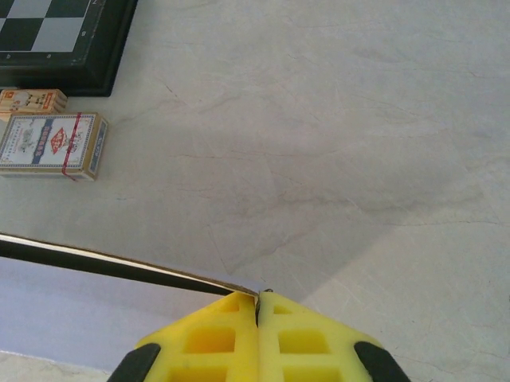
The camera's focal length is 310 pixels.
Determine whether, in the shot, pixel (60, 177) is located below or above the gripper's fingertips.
Above

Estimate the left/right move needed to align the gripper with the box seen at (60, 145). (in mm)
167 mm left

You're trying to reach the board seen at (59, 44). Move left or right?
Left

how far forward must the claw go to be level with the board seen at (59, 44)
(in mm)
241 mm

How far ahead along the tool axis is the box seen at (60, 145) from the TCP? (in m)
0.189 m

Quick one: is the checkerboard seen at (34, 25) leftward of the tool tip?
Yes

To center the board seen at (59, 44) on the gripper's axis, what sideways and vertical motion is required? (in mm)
176 mm left / 69 mm up

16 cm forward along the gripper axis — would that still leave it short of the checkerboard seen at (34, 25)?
Yes

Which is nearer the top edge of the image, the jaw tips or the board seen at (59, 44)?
The board seen at (59, 44)

